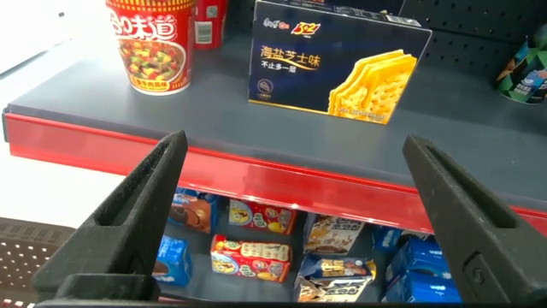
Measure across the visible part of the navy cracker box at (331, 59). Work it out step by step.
Physical size ~ 15.4 cm
Opposite edges: (252, 46), (411, 72)
Size in pixels = sqrt((411 - 252)**2 + (72 - 46)**2) = 161 px
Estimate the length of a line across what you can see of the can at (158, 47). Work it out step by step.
Physical size ~ 6.7 cm
Opposite edges: (119, 47), (192, 47)
Size in pixels = 192 - 119 = 73 px
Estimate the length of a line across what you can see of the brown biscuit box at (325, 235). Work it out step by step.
Physical size ~ 10.7 cm
Opposite edges: (304, 232), (354, 239)
Size in pixels = sqrt((354 - 304)**2 + (239 - 232)**2) = 50 px
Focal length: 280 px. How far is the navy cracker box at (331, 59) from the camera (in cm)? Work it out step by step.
Distance from the camera = focal length * physical size / size in pixels = 280 * 15.4 / 161 = 26.8 cm
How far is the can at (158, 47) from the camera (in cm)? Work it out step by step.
Distance from the camera = focal length * physical size / size in pixels = 280 * 6.7 / 73 = 25.7 cm
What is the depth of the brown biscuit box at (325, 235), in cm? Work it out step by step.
Distance from the camera = focal length * physical size / size in pixels = 280 * 10.7 / 50 = 59.9 cm
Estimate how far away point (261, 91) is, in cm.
29.6
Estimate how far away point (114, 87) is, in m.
0.29
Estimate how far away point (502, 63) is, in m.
0.43
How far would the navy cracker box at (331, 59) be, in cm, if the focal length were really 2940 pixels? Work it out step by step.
Distance from the camera = focal length * physical size / size in pixels = 2940 * 15.4 / 161 = 281.2 cm
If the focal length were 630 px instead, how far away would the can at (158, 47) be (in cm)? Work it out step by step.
Distance from the camera = focal length * physical size / size in pixels = 630 * 6.7 / 73 = 57.8 cm
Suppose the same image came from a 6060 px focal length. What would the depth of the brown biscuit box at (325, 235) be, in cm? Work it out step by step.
Distance from the camera = focal length * physical size / size in pixels = 6060 * 10.7 / 50 = 1296.8 cm
